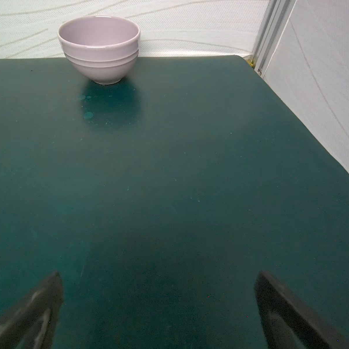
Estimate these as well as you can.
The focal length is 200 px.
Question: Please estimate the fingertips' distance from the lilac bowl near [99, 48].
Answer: 29.1 cm

